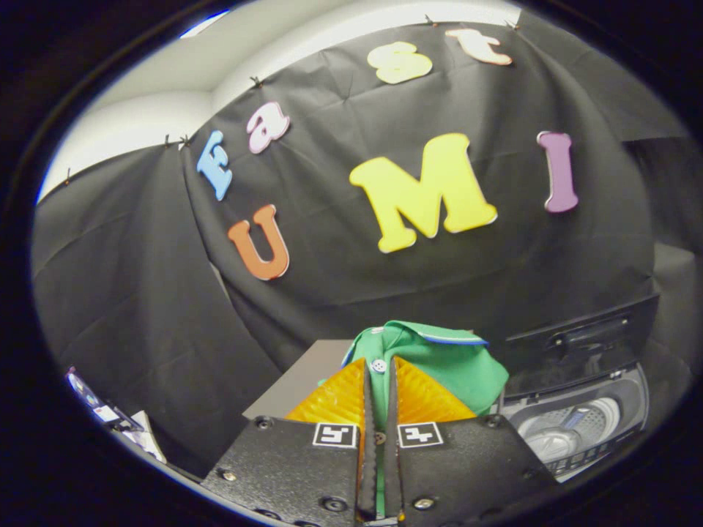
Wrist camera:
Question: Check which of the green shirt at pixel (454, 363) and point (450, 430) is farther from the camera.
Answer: It would be the green shirt at pixel (454, 363).

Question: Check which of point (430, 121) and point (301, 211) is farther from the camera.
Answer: It would be point (301, 211).

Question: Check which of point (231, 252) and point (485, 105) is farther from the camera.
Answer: It would be point (231, 252).

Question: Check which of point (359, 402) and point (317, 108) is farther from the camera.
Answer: It would be point (317, 108).

